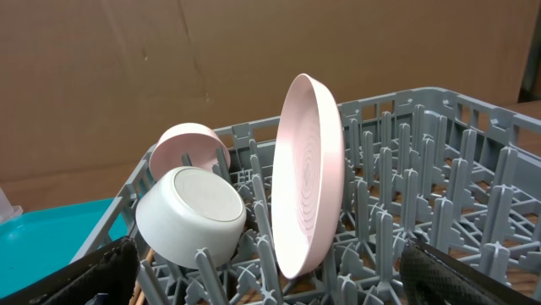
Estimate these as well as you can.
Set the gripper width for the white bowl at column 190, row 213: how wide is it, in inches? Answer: Approximately 4.2in.
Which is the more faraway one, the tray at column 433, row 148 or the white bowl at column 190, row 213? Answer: The tray.
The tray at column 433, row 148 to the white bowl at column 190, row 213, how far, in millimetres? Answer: Approximately 338mm.
